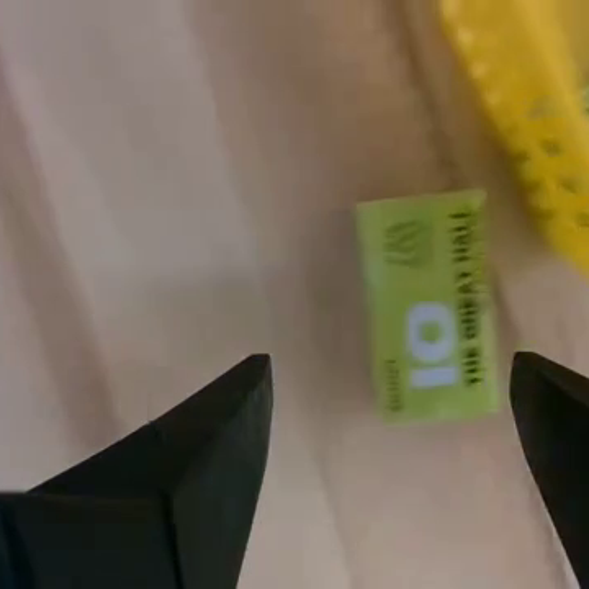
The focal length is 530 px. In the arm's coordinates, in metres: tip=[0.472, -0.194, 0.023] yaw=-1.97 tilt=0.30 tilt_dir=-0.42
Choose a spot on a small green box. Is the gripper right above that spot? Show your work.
Small green box: pixel (431, 329)
Spot straight below the gripper: (399, 367)
Error right in the image ≈ 0.007 m
Error up in the image ≈ 0.008 m
Image right, in the arm's axes = (cos(yaw), sin(yaw)) = (cos(-1.97), sin(-1.97)) = (-0.389, -0.921)
Image up, in the arm's axes = (-sin(yaw), cos(yaw)) = (0.921, -0.389)
Move = error right × image right + error up × image up = 0.007 × (-0.389, -0.921) + 0.008 × (0.921, -0.389) = (0.005, -0.010) m
Target = tip + move = (0.472, -0.194) + (0.005, -0.010) = (0.477, -0.204) m
Distance to move = √(0.005² + (-0.010)²) = 0.011 m
Lined up (within 0.02 m)? 0.011 < 0.02, so yes
